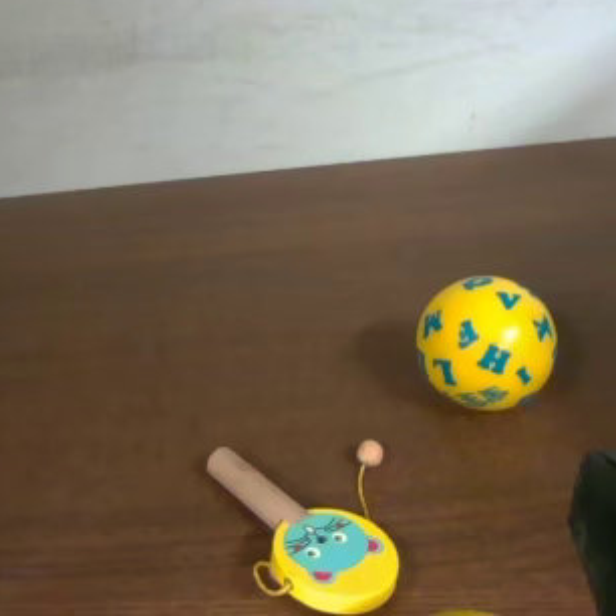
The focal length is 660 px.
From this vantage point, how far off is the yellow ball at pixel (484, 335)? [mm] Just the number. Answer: 314
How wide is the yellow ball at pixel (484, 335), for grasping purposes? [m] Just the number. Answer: 0.067
